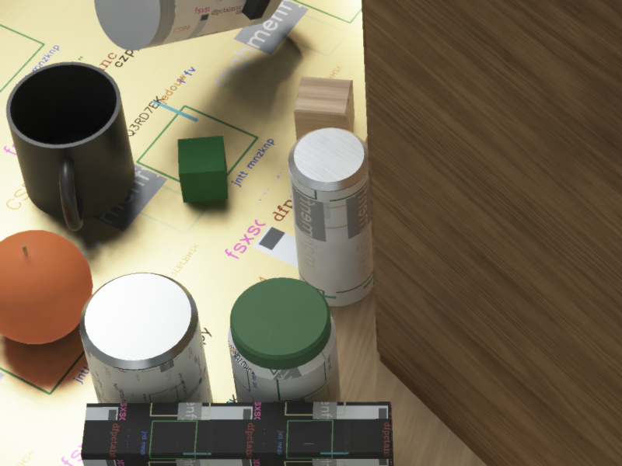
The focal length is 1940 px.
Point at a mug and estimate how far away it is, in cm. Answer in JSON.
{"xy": [65, 119], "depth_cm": 142.4}
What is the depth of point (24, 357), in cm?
132.2
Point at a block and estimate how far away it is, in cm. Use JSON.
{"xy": [323, 105], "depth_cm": 139.1}
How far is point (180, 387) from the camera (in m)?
1.214
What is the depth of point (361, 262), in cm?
130.0
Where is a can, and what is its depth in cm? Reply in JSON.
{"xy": [333, 213], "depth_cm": 124.7}
